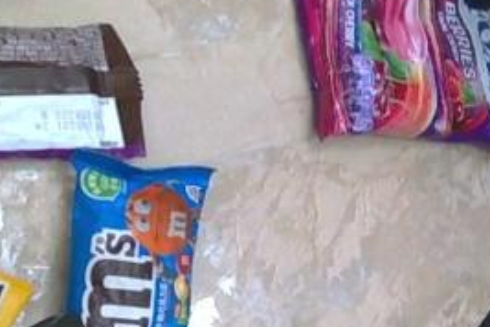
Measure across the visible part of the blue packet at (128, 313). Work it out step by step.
Real size: about 4.8 cm
Endpoints: (68, 310), (187, 316)
Apparent size = sqrt((187 - 68)^2 + (316 - 310)^2) = 119 px
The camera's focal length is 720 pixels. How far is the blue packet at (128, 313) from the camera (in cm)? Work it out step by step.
Depth = focal length * real size / apparent size = 720 * 4.8 / 119 = 29.0 cm
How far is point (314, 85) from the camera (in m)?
0.388
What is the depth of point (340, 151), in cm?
39.2
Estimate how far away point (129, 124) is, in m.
0.308
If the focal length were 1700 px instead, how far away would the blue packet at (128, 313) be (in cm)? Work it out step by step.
Depth = focal length * real size / apparent size = 1700 * 4.8 / 119 = 68.6 cm
